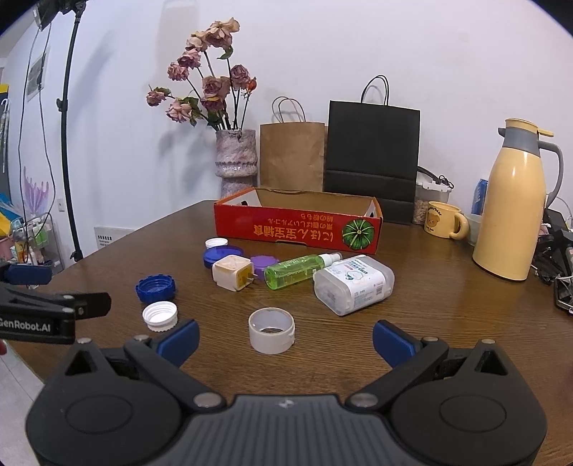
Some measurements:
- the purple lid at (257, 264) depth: 38 centimetres
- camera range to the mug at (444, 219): 58 centimetres
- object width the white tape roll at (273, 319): 4 centimetres
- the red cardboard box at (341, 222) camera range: 47 centimetres
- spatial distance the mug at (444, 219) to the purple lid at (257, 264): 49 centimetres
